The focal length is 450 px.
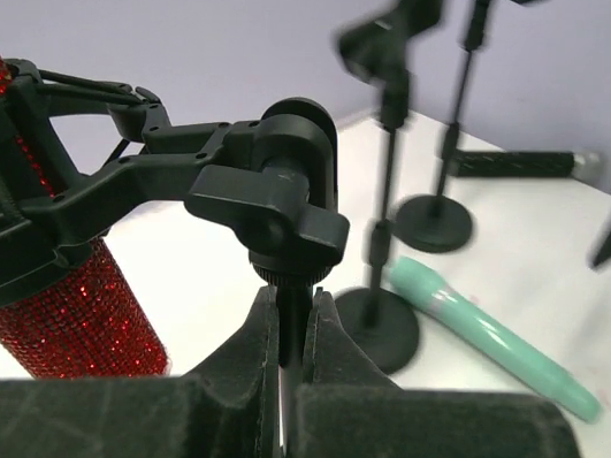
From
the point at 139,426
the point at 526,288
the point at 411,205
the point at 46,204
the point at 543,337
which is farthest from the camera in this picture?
the point at 411,205

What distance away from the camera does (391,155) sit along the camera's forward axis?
1.079ft

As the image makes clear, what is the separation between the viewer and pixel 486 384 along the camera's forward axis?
420 millimetres

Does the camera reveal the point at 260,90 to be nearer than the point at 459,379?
No

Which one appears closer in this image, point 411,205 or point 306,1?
point 411,205

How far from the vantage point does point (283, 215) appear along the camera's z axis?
0.11 meters

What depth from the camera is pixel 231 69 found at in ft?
2.08

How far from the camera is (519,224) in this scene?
60.0 cm

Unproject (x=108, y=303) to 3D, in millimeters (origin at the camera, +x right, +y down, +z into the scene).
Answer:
(-87, 33, 200)

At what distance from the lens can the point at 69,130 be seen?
0.53 meters

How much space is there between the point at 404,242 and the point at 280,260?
0.48 meters

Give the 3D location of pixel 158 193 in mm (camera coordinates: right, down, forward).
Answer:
(-50, -12, 154)

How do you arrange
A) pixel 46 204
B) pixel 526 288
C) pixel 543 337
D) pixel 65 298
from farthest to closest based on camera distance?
pixel 526 288 → pixel 543 337 → pixel 65 298 → pixel 46 204

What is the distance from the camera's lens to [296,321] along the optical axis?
11.7 centimetres

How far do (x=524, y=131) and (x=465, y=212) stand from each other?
25.9 centimetres

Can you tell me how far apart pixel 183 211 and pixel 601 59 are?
2.052 feet

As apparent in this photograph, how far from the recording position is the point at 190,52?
58.1 centimetres

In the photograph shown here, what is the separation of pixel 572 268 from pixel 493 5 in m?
0.32

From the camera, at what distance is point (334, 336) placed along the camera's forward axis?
10.1 cm

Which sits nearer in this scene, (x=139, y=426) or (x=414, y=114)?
(x=139, y=426)

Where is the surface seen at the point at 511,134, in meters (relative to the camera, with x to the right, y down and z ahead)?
(0.357, -0.164, 0.771)

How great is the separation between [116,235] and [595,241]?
2.065 ft

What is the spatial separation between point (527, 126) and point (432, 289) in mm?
436
